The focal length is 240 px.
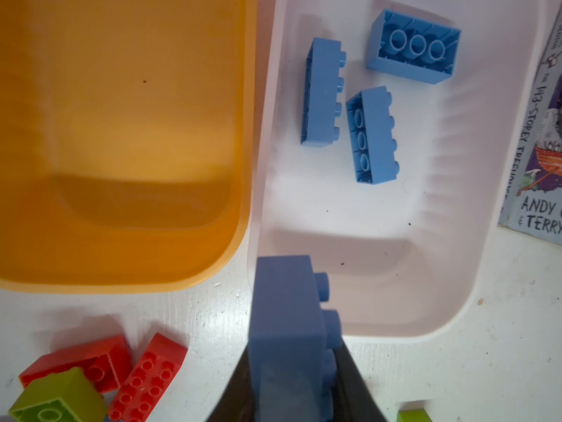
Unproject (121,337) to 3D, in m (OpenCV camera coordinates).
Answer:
(-0.134, 0.100, 0.210)

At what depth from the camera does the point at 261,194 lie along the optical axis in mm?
136

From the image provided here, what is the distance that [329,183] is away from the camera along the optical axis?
20.2 centimetres

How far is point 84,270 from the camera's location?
5.87 inches

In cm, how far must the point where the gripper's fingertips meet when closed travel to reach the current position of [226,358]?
16.3

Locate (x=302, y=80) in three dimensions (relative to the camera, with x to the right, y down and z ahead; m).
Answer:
(0.018, -0.097, 0.185)

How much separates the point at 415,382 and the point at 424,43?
0.304 metres

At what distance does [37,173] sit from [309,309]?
0.722 feet

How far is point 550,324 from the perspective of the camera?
25.1cm

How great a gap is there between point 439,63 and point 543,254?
22.5cm

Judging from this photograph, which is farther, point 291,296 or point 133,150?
point 133,150

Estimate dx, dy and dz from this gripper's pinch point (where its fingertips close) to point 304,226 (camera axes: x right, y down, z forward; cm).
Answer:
(1.6, -3.7, 11.2)

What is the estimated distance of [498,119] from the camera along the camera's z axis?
15.0 centimetres

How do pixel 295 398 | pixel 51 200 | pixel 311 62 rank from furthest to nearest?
pixel 51 200, pixel 311 62, pixel 295 398

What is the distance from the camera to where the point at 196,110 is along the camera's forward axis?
0.183 m

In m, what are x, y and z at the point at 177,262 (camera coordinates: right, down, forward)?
(-0.068, 0.031, 0.160)

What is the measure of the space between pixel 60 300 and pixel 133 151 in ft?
0.433

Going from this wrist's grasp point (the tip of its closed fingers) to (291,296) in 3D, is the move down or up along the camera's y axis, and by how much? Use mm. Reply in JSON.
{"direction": "up", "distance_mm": 27}

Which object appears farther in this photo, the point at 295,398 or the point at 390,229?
the point at 390,229

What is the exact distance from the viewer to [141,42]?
174 mm

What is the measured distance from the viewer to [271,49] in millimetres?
123

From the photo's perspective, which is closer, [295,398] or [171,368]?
[295,398]

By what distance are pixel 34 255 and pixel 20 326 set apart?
0.342 feet

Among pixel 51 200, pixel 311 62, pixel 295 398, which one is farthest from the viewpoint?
pixel 51 200

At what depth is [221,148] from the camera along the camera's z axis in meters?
0.188

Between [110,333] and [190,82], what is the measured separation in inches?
8.15

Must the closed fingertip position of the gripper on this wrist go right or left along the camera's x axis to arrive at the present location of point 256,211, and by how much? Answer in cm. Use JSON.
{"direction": "left", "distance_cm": 1.8}
